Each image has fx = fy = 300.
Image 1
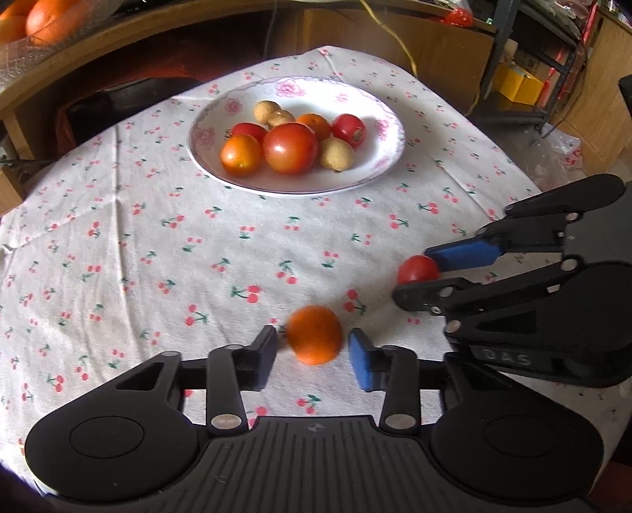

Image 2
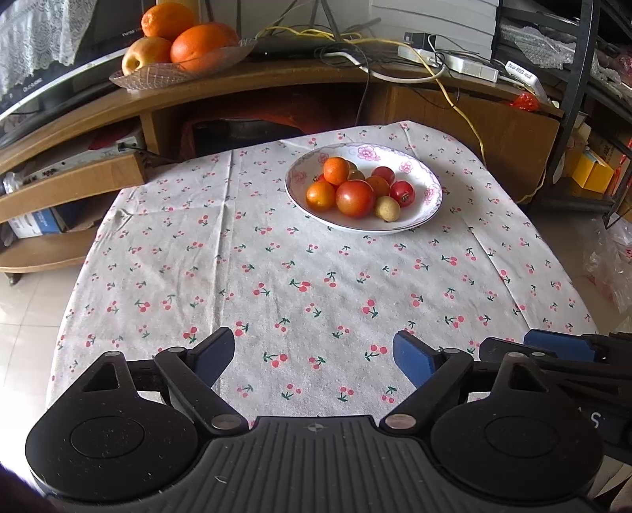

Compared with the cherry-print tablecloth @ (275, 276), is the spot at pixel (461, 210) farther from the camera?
Yes
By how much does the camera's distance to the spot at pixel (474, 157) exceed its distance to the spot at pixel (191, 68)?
4.2 inches
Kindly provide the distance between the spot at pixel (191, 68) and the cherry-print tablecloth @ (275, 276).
12.5 inches
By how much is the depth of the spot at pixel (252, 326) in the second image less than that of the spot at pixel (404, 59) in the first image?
5.6 inches
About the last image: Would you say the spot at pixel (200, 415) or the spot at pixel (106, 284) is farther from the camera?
The spot at pixel (106, 284)
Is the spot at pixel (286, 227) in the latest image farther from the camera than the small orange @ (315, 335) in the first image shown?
Yes
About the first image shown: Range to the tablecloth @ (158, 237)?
8.0 inches
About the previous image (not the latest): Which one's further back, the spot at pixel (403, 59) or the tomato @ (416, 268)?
The spot at pixel (403, 59)
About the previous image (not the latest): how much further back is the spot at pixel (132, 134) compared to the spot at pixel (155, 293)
3.5 inches
